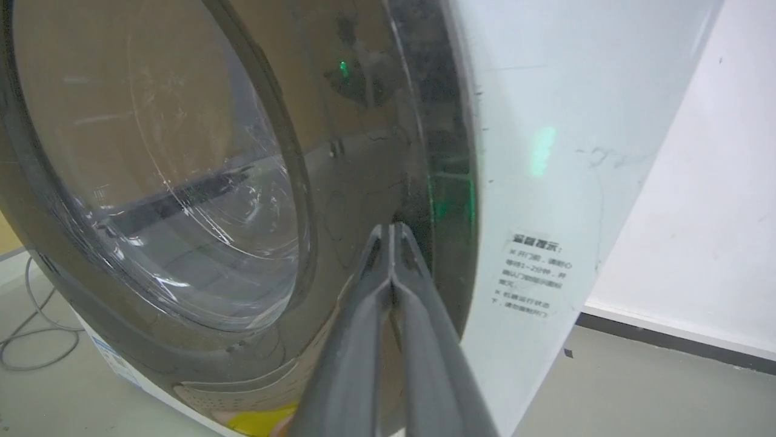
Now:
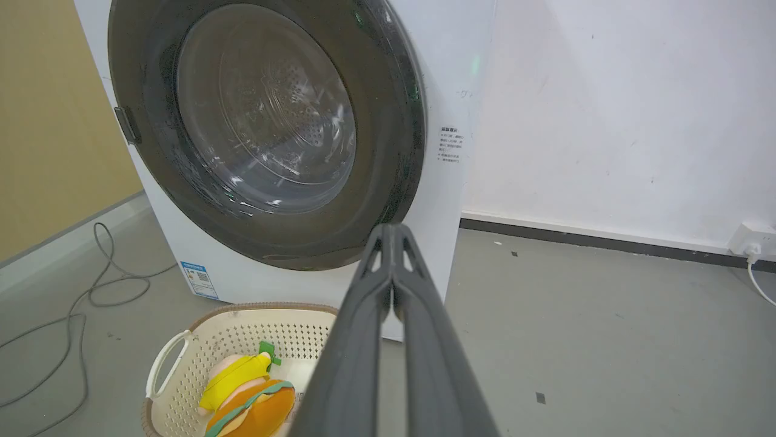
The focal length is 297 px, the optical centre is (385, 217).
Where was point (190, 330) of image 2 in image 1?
out of view
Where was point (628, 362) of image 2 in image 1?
out of view
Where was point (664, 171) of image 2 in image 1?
out of view
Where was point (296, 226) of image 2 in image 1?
[210, 351]
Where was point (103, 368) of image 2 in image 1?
out of view
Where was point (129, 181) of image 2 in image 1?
hidden
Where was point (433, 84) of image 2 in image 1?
[509, 124]
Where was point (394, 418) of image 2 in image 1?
out of view
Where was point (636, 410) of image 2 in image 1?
out of view
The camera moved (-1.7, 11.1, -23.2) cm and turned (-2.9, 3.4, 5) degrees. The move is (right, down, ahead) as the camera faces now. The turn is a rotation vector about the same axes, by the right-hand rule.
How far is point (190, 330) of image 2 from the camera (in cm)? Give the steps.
In image 1: out of view, so can't triangulate
Estimated depth: about 50.5 cm
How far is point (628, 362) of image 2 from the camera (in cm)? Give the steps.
In image 1: out of view, so can't triangulate
Estimated depth: about 62.4 cm
